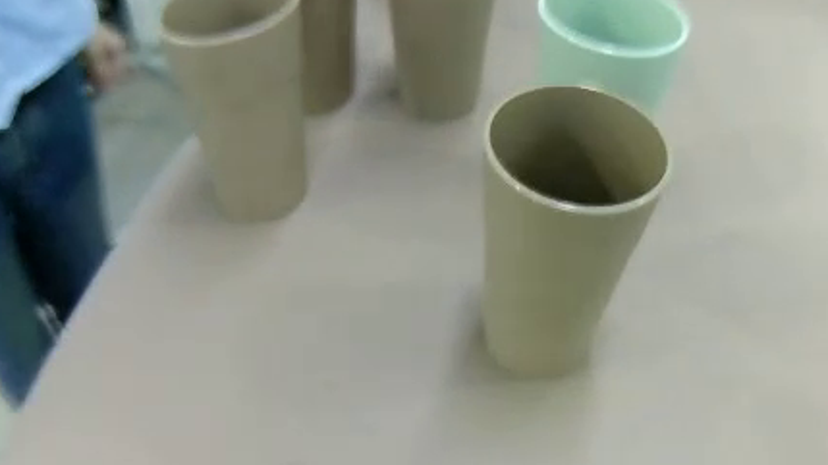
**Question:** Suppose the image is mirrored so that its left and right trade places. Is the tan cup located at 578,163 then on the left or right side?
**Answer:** left

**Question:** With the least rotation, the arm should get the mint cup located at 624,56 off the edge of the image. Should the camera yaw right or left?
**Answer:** left

